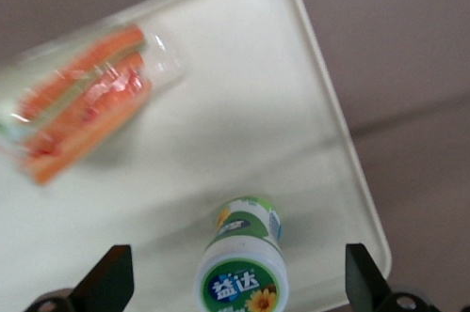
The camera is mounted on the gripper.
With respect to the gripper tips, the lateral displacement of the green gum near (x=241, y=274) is 0.2 centimetres to the left.
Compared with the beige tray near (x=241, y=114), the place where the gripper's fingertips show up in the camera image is lower.
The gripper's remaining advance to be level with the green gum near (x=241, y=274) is 1.8 centimetres.
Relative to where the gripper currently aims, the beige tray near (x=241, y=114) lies 0.8 centimetres to the left and 4.6 centimetres up.
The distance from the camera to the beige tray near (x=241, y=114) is 26.0 centimetres.
